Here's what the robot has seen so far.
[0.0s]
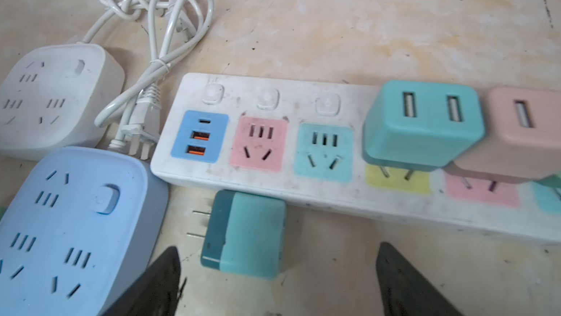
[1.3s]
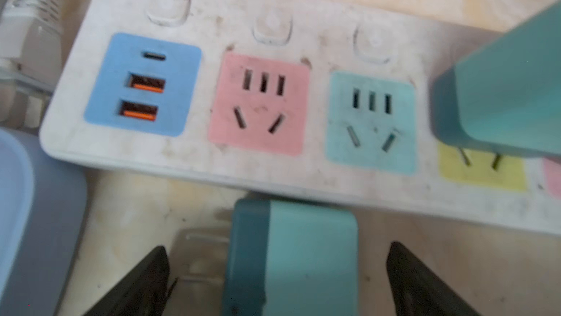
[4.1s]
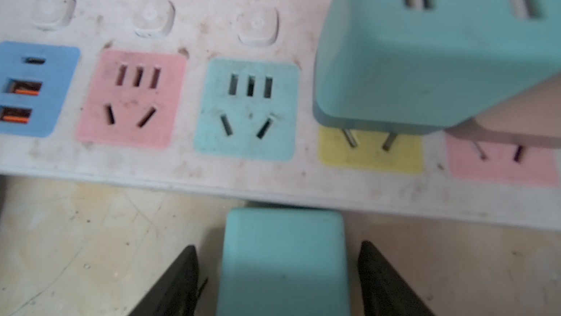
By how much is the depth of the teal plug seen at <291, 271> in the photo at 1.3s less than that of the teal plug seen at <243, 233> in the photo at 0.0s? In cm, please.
6.0 centimeters

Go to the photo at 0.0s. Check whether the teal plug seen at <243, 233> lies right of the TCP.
No

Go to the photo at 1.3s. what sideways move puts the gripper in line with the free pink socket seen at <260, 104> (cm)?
Left 0.4 centimeters

